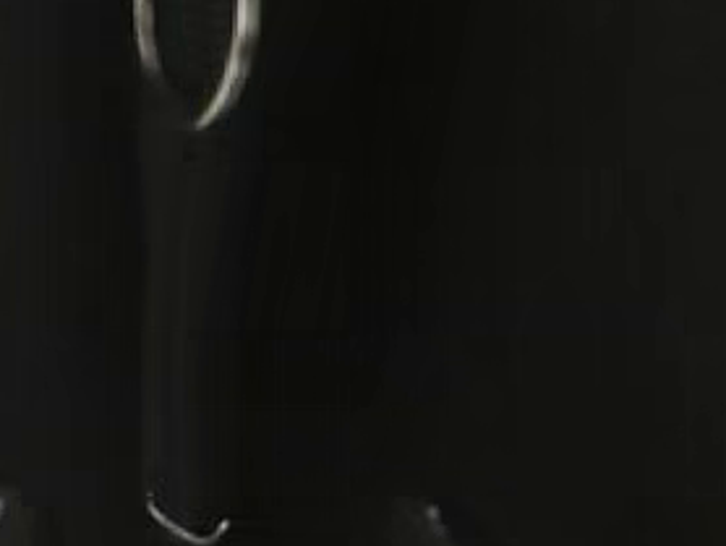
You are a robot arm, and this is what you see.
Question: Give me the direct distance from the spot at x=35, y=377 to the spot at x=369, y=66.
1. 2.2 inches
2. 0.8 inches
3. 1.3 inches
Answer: 1

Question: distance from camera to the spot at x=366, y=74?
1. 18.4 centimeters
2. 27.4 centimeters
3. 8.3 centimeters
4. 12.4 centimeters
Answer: 4

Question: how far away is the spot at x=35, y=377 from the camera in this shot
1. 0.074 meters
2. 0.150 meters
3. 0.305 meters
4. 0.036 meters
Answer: 2

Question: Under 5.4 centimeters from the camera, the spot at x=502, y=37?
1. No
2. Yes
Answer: 1

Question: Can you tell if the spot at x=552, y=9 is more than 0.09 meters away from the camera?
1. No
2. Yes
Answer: 2

